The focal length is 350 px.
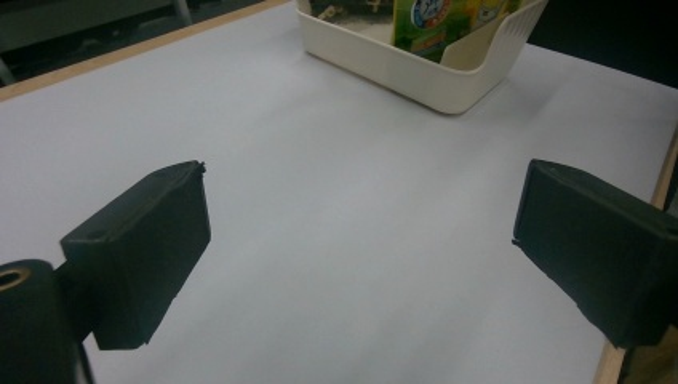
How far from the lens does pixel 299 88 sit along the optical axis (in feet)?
1.202

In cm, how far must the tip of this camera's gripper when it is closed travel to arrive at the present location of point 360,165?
18.0

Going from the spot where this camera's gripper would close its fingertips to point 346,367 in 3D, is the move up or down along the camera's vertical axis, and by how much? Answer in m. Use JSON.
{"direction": "down", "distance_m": 0.096}

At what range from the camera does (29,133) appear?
30.3 centimetres

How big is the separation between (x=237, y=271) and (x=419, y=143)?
18.9 cm

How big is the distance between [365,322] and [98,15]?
5.964 ft

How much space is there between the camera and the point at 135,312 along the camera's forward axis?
6.2 cm

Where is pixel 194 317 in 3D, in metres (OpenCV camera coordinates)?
(-0.082, 0.071, 0.196)

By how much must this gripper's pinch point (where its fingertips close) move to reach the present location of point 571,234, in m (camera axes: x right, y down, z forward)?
(0.045, 0.014, -0.035)

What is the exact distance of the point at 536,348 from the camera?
7.50 inches

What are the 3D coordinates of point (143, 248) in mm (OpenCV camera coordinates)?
(-37, 11, 64)

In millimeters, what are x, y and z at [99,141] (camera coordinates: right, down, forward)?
(-208, -44, 299)

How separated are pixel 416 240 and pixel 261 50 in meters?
0.317

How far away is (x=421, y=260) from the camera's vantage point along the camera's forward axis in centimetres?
22.7

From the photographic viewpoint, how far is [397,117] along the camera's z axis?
335 mm

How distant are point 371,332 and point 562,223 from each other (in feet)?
0.465

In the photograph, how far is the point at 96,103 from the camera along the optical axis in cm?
33.7

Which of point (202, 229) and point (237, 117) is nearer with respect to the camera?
point (202, 229)

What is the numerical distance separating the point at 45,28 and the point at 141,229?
180.8 centimetres

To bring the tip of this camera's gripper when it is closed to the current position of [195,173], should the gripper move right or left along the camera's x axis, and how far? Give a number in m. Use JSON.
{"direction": "left", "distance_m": 0.039}

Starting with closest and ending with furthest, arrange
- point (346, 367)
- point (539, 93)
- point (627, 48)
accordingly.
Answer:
point (346, 367), point (539, 93), point (627, 48)

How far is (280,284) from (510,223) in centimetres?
16.8

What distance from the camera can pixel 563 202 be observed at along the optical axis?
7.5 centimetres

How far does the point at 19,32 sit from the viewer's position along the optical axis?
1287 mm

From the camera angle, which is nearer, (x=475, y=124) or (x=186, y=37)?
(x=475, y=124)

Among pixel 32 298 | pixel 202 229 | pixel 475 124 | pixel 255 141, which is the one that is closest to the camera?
pixel 32 298
